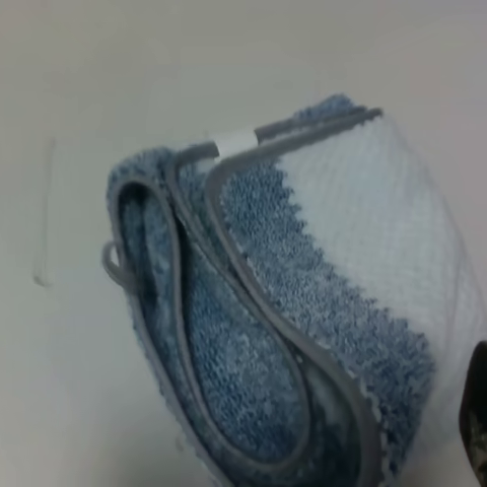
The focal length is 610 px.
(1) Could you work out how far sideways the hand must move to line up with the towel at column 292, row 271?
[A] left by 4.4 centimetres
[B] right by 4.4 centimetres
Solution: B
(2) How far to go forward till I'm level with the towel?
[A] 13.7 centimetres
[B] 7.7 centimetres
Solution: A
